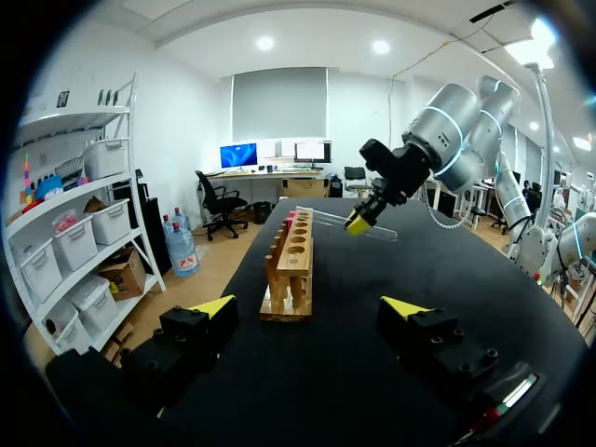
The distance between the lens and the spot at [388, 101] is 2374 millimetres.
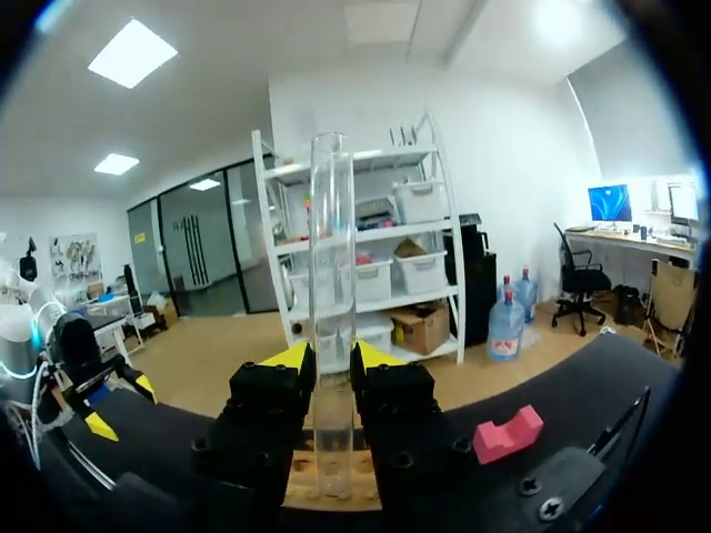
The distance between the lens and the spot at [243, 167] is 3069 millimetres.
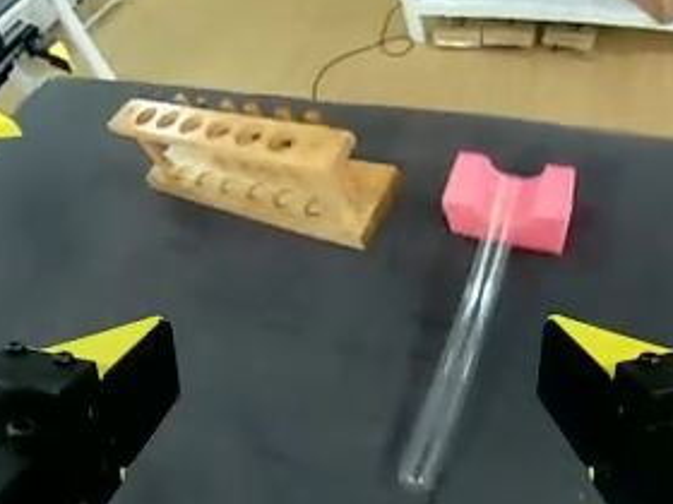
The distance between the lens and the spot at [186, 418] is 333 millimetres.
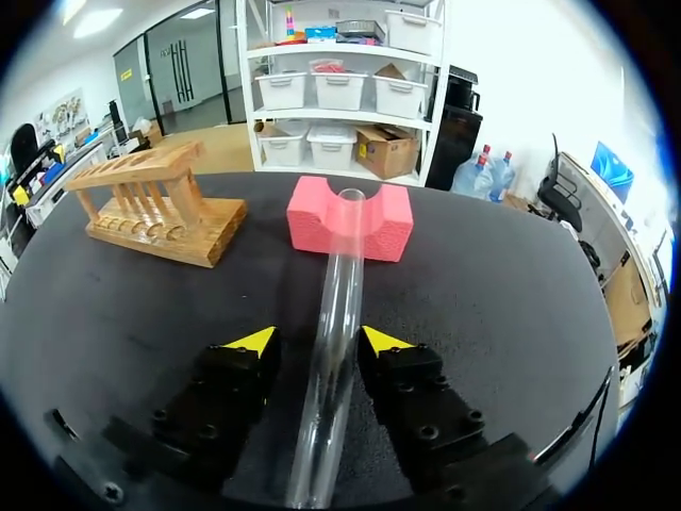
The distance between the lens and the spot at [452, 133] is 1189 millimetres.
